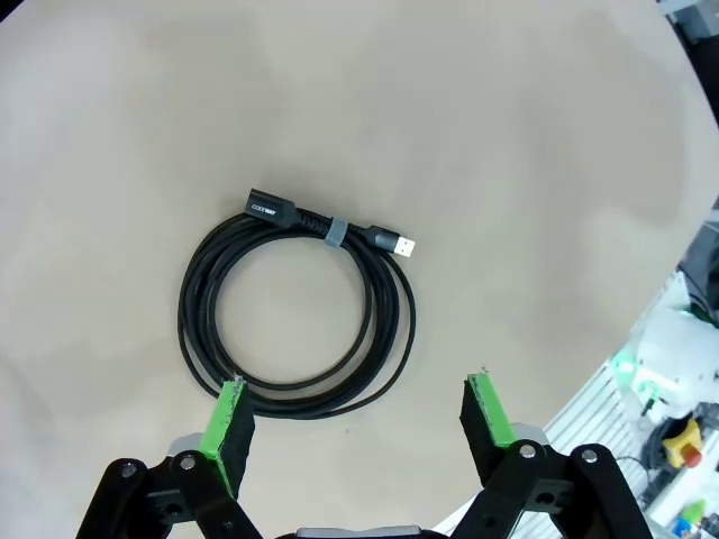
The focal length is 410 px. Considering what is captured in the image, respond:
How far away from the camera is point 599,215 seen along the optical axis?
13.27 inches

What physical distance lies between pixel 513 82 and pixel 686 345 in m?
0.48

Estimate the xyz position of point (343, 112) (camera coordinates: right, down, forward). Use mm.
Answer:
(-11, -116, 272)

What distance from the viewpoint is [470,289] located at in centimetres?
31.0

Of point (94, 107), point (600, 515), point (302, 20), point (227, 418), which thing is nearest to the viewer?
point (600, 515)

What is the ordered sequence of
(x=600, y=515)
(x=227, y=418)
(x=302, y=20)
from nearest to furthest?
(x=600, y=515) < (x=227, y=418) < (x=302, y=20)

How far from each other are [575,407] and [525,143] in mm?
432

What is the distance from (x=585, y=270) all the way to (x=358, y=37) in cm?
28.1

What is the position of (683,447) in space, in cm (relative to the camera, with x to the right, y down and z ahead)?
(63.8, 33.6, 56.1)

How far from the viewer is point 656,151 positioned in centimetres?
35.4

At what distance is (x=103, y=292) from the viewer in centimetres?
24.5

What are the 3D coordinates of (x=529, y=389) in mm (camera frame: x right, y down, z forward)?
(154, 101, 335)

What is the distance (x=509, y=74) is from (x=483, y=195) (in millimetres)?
113

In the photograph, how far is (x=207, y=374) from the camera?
0.27 metres

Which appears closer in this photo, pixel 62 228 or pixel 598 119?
pixel 62 228

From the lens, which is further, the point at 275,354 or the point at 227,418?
the point at 275,354

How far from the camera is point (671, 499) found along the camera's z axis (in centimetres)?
58.8

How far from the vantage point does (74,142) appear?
228 millimetres

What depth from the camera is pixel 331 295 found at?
284mm

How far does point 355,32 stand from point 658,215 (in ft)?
1.20

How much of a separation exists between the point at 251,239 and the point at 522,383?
25.7 cm

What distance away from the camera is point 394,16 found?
0.895 ft

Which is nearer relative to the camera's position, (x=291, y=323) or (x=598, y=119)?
(x=291, y=323)
